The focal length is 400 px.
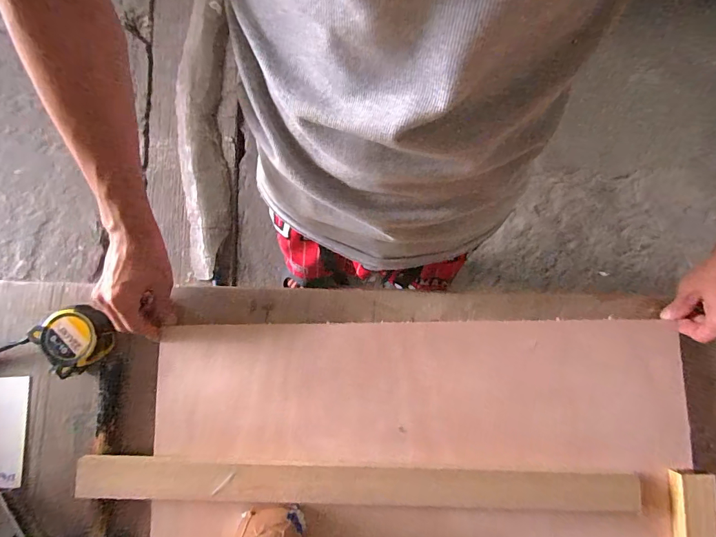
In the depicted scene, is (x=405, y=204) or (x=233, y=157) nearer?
(x=405, y=204)

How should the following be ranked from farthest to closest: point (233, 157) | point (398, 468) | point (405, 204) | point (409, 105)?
point (233, 157)
point (398, 468)
point (405, 204)
point (409, 105)

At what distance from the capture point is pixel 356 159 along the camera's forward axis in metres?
0.306

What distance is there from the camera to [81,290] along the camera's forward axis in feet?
1.603

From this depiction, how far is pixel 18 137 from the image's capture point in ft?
4.551

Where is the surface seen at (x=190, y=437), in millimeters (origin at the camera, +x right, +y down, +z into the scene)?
(-189, 190, 445)

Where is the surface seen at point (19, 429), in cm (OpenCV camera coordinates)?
(-39.0, 18.6, 45.7)

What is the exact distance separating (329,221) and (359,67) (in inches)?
7.24

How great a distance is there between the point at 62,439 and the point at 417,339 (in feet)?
1.394

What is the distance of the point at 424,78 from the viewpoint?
23.2 centimetres

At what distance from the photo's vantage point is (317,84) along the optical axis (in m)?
0.277

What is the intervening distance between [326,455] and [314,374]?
0.287ft

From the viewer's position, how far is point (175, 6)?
1436mm

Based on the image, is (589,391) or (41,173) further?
(41,173)

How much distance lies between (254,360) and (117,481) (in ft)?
0.609

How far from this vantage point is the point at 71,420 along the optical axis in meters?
0.460

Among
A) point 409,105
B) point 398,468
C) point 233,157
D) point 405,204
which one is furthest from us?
point 233,157

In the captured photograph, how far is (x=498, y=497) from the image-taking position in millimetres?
428

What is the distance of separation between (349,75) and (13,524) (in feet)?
1.860

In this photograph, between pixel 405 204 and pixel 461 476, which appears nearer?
pixel 405 204

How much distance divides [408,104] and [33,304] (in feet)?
1.651

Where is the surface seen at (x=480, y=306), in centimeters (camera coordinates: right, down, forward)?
(14.7, 4.6, 47.7)

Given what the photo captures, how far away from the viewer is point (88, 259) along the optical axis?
4.336 feet
